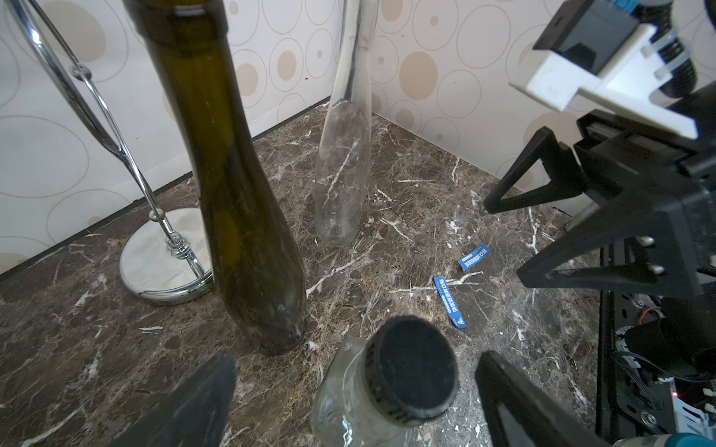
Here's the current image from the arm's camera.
### the black cap at (411,365) how wide
1) 1.6 cm 2) 2.8 cm 3) 4.8 cm 4) 1.0 cm
2

### Depth estimate for the black cap at (411,365), please.
1) 0.9 cm 2) 1.8 cm 3) 3.7 cm 4) 7.6 cm
4

### How distant is the black cap at (411,365) from the bottle at (257,264)?
1) 12.7 cm 2) 7.6 cm
1

### Camera distance of the bottle at (257,264)?
1) 17.0 cm 2) 10.7 cm
1

